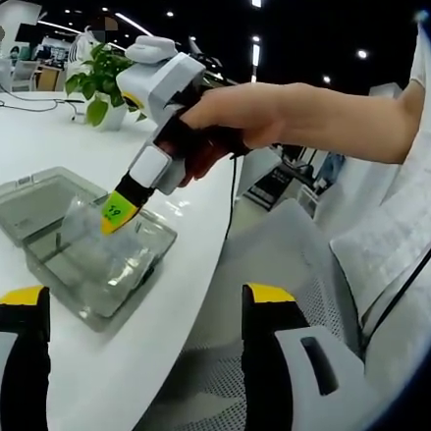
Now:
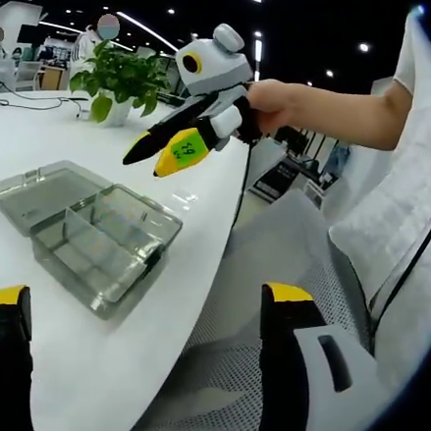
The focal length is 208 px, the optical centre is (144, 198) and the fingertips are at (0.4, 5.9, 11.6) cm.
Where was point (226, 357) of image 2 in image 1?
[222, 367]
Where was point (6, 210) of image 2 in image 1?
out of view
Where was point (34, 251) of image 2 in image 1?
[27, 262]
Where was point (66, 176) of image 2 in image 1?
[59, 183]
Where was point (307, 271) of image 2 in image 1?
[304, 283]
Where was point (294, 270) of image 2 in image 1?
[290, 281]
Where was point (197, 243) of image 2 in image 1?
[191, 253]
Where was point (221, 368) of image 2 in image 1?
[217, 377]
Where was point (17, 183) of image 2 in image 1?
[10, 189]
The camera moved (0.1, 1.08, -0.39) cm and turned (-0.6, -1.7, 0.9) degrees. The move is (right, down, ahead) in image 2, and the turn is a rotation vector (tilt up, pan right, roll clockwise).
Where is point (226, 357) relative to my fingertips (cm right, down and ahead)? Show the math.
In image 1: (222, 367)
Lens distortion: too large to triangulate
Depth by eye ≈ 15.5 cm
Right of the camera ≈ 8.5 cm
Down from the camera ≈ 16.6 cm
From the fingertips = (right, down, depth) - fingertips = (8.5, 16.6, 15.5) - (0.4, 5.9, 11.6) = (8.1, 10.7, 3.9) cm
Between the fingers? no
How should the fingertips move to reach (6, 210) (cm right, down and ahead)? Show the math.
In image 1: out of view, so can't triangulate
Depth by eye ≈ 21.4 cm
Right of the camera ≈ -17.0 cm
Down from the camera ≈ 1.5 cm
From the fingertips = (right, down, depth) - fingertips = (-17.0, 1.5, 21.4) - (0.4, 5.9, 11.6) = (-17.4, -4.4, 9.8) cm
Between the fingers? no
